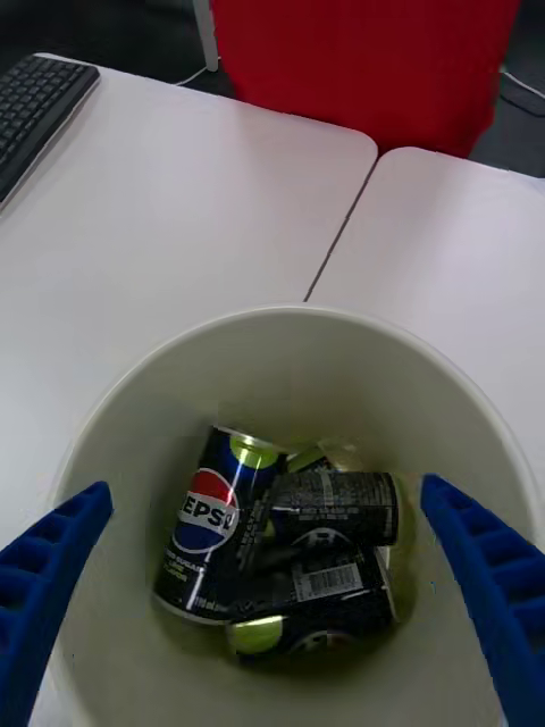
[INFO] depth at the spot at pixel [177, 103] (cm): 61.1
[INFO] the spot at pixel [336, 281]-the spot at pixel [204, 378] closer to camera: spot at pixel [204, 378]
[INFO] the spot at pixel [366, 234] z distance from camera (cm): 51.3
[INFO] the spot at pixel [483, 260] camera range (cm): 49.1
